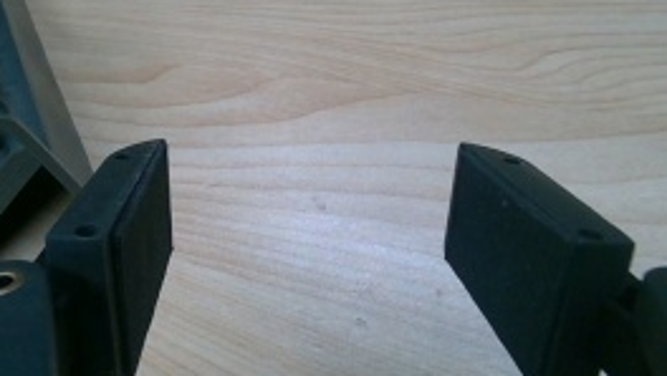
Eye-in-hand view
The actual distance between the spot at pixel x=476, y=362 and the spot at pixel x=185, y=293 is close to 3 inches.
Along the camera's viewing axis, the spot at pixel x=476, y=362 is 6 inches out.
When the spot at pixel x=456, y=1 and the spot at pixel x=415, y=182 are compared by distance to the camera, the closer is the spot at pixel x=415, y=182.
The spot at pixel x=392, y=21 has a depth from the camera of 9 inches.
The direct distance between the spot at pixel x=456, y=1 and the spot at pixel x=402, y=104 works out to 2 inches.
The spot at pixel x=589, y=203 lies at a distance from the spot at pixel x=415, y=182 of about 2 inches.
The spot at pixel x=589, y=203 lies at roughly 6 inches from the camera.
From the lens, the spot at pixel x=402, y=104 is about 8 inches away.
